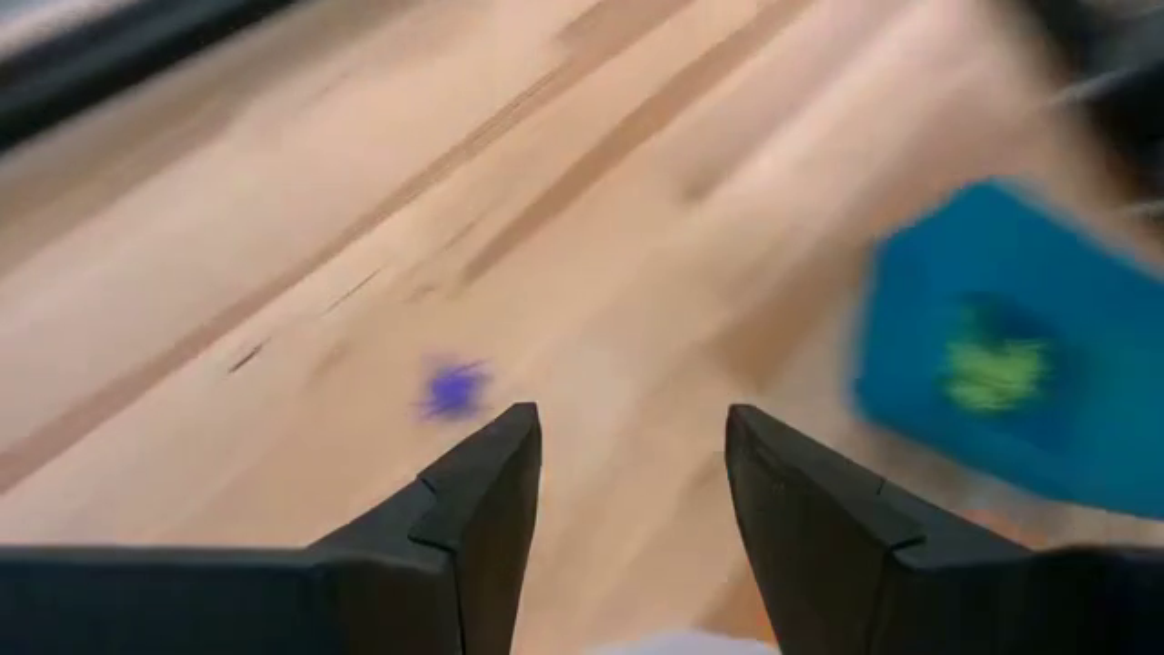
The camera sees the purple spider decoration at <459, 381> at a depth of 25.1 centimetres.
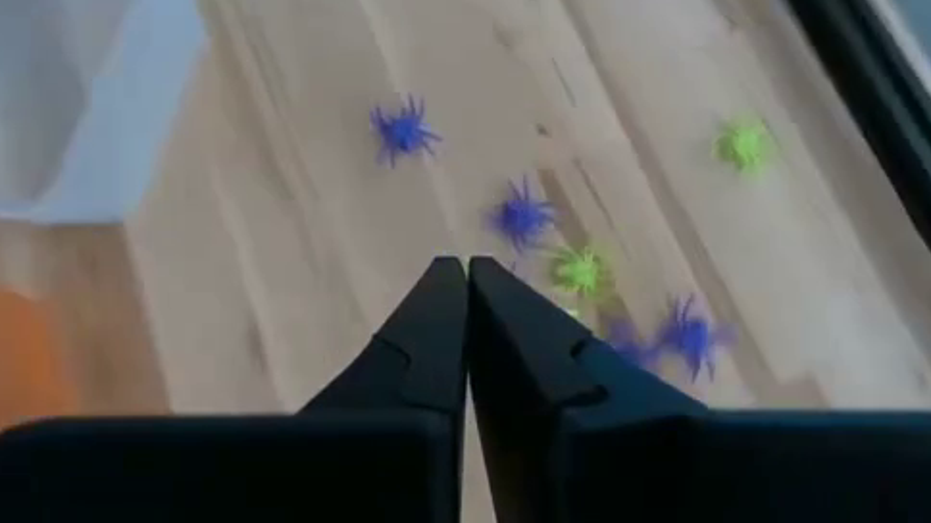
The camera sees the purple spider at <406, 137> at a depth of 27.6 centimetres.
